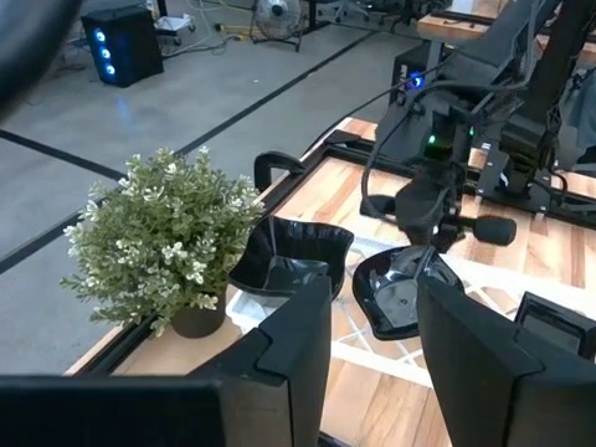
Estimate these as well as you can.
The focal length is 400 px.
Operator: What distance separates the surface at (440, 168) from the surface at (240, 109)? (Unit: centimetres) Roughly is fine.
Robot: Somewhere around 290 cm.
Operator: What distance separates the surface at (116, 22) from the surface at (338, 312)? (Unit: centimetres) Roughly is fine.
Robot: Somewhere around 360 cm.
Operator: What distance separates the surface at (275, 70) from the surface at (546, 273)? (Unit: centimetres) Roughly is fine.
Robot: Somewhere around 366 cm.
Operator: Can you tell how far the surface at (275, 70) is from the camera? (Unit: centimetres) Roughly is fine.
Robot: Roughly 384 cm.
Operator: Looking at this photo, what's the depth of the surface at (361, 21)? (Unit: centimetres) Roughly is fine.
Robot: The surface at (361, 21) sits about 515 cm away.
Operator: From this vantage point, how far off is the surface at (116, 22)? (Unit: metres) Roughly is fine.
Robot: 3.24 m.
